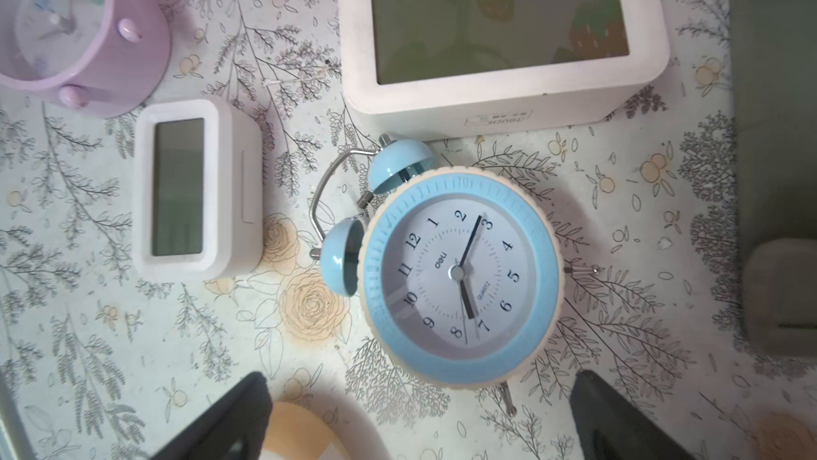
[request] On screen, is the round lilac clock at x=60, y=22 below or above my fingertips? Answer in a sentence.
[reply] The round lilac clock at x=60, y=22 appears above the fingertips in the picture.
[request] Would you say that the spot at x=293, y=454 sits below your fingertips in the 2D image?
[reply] Yes.
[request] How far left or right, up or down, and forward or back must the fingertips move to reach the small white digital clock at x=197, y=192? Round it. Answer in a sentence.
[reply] I can touch the small white digital clock at x=197, y=192 with my fingertips by moving 11 cm to the left, 3 cm up and 8 cm forward.
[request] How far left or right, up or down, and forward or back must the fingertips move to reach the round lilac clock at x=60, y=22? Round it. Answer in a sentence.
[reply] I can touch the round lilac clock at x=60, y=22 with my fingertips by moving 20 cm to the left, 10 cm up and 13 cm forward.
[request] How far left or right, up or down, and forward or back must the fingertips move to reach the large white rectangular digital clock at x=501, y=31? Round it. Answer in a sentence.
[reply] I can touch the large white rectangular digital clock at x=501, y=31 with my fingertips by moving 3 cm to the right, 9 cm up and 9 cm forward.
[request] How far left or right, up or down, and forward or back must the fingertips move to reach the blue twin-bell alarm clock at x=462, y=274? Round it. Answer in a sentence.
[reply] I can touch the blue twin-bell alarm clock at x=462, y=274 with my fingertips by moving 2 cm to the right, 1 cm up and 4 cm forward.
